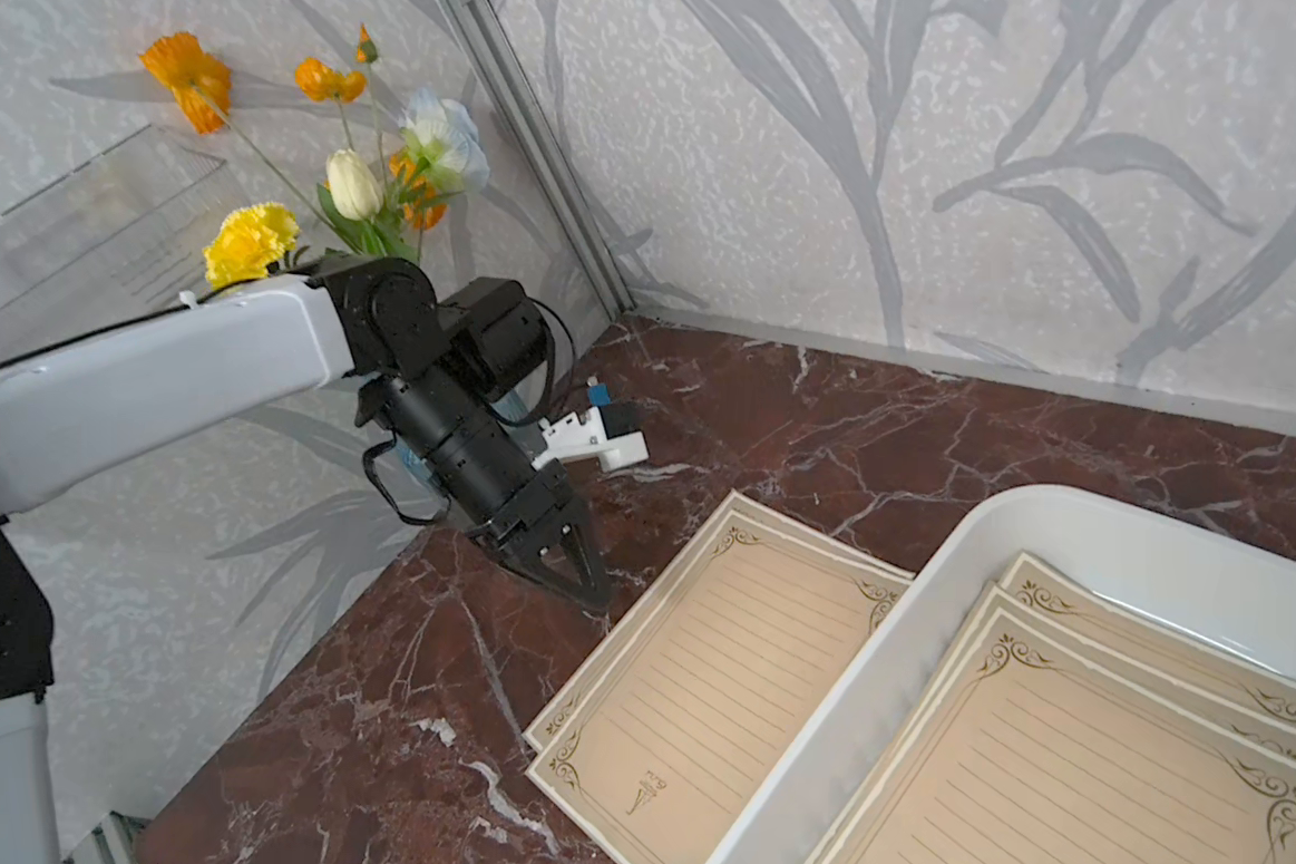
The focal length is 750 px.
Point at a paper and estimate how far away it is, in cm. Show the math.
Pixel: (652, 765)
Opposite edges: (597, 838), (817, 533)
Size in the image = sqrt((817 - 597)**2 + (838 - 533)**2) = 376 px
Real size ~ 26.2 cm
Distance = focal length * real size / size in the image = 750 * 26.2 / 376 = 52.3 cm
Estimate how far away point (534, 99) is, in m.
0.805
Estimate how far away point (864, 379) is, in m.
0.692
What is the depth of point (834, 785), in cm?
44.1
